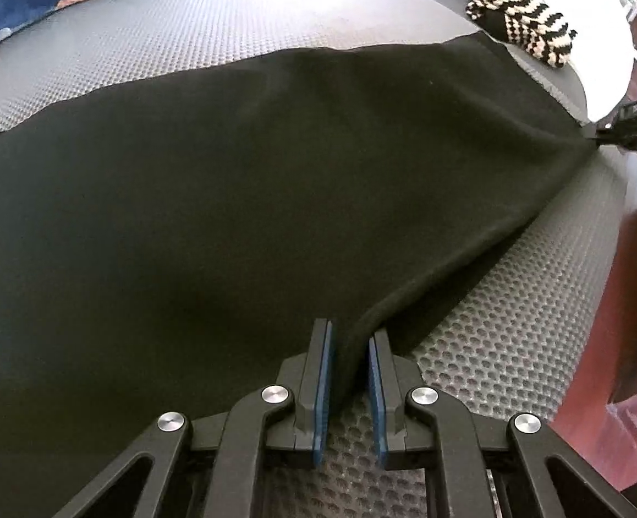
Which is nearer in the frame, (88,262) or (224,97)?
(88,262)

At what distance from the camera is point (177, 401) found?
10.6cm

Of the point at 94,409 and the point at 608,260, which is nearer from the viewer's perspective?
the point at 94,409

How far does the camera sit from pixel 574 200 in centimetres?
20.8

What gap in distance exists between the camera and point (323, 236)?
0.15m

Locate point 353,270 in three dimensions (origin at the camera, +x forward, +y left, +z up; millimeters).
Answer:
(144, -15, -5)

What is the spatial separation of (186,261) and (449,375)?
11.7 cm

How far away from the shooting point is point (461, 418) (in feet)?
0.22

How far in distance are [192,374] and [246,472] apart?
0.07 m

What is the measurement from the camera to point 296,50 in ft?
0.69

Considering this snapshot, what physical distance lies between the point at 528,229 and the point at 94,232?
0.23 metres

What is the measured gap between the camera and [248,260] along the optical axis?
13.7cm

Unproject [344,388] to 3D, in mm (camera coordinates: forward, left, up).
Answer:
(119, -9, -48)

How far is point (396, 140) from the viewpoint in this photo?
188mm

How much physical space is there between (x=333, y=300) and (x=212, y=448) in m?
0.08

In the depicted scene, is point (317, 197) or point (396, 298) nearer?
point (396, 298)

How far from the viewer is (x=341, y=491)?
0.338 feet

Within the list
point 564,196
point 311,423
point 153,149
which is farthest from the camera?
point 564,196

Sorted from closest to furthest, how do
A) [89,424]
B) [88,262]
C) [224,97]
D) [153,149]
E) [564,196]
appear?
[89,424] → [88,262] → [153,149] → [224,97] → [564,196]

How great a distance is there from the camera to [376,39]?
268mm

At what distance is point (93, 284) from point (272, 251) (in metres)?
0.08

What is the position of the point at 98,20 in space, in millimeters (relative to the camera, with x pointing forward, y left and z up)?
(228, 235, 237)
